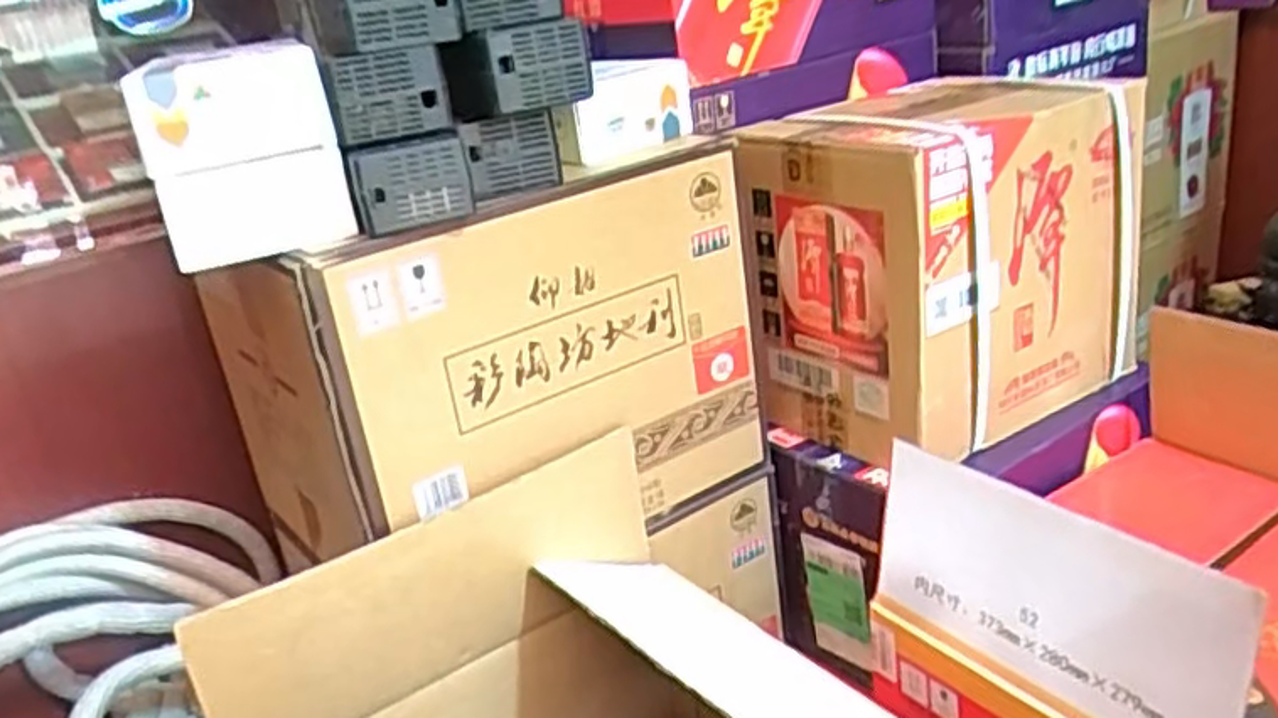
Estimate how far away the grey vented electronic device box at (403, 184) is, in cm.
70.6
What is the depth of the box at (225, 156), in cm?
67.5
